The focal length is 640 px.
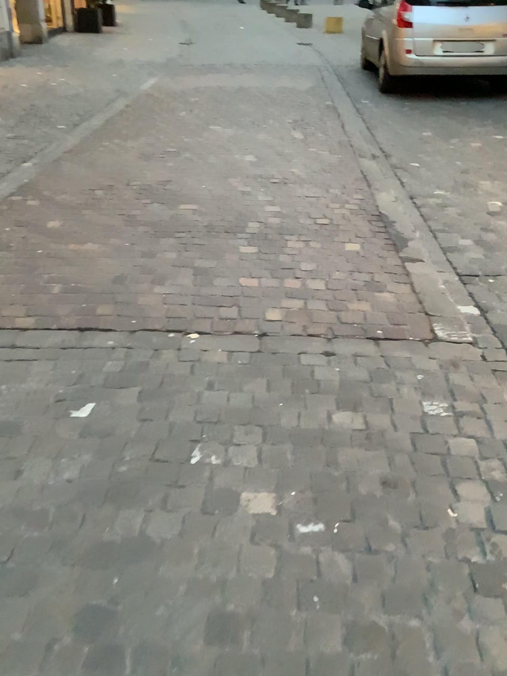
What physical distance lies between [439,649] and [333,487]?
55 cm

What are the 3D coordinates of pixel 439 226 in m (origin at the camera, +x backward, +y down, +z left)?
(-4.07, -0.71, -1.18)

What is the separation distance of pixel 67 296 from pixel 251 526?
5.65ft

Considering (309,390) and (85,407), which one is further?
(309,390)

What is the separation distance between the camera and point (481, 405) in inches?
90.8

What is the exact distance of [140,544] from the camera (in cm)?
168

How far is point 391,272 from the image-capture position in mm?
3382

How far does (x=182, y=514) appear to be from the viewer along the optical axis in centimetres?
178

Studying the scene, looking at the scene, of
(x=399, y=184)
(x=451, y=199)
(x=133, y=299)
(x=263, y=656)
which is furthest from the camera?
(x=399, y=184)

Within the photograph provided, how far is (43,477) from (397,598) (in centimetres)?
104

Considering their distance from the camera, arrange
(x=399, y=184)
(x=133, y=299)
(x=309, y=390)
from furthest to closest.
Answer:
(x=399, y=184) > (x=133, y=299) > (x=309, y=390)

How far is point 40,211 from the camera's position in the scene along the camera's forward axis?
4.34 m

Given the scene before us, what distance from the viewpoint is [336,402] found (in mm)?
2298

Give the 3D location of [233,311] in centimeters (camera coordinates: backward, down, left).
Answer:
(-292, -12, 9)

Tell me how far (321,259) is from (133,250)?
1048 millimetres

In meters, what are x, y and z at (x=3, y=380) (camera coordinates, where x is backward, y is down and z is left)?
(-2.39, 0.16, 0.93)

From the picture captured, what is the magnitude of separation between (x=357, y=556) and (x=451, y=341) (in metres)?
1.33

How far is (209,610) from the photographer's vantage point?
1506 millimetres

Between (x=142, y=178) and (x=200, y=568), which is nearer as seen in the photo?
(x=200, y=568)

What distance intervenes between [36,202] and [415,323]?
117 inches

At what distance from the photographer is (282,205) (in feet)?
14.3

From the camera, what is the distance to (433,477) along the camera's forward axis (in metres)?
1.95

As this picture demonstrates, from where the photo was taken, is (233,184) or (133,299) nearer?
(133,299)
